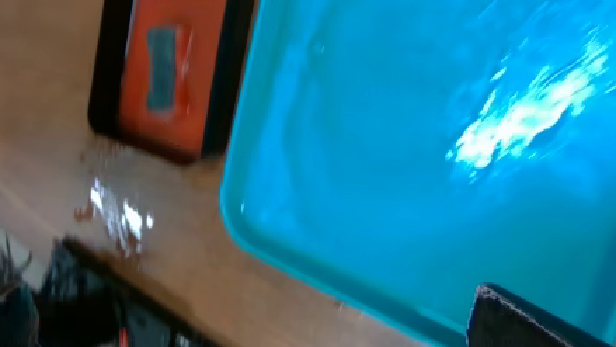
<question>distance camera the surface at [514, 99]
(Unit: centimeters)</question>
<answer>approximately 31.1 centimeters</answer>
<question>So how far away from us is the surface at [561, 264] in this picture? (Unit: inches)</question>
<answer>approximately 12.0 inches</answer>
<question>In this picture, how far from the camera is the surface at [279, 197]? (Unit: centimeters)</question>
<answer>approximately 40.9 centimeters</answer>
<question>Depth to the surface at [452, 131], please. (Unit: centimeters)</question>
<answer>approximately 33.2 centimeters</answer>
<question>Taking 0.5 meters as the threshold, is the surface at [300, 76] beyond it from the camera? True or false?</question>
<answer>false</answer>
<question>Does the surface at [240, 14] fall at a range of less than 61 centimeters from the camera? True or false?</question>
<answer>true</answer>
